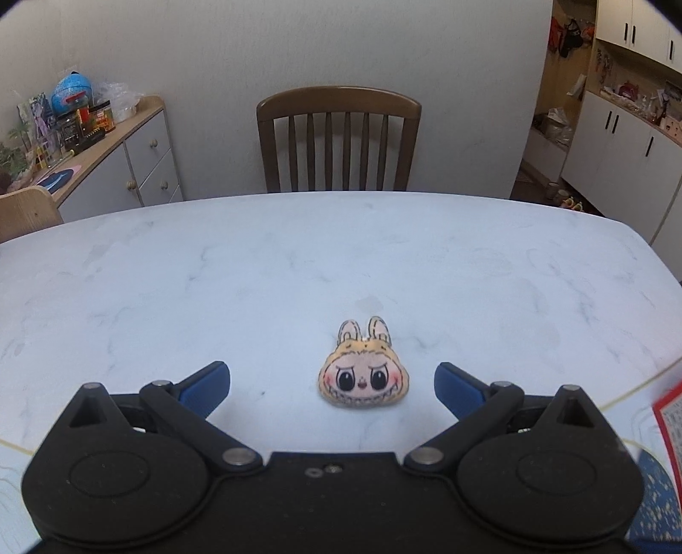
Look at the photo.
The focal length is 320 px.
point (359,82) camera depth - 81 centimeters
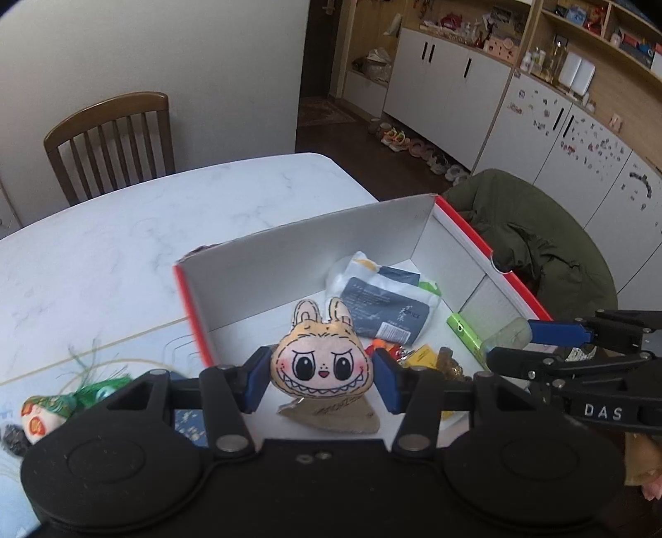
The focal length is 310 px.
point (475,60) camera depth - 139 centimeters
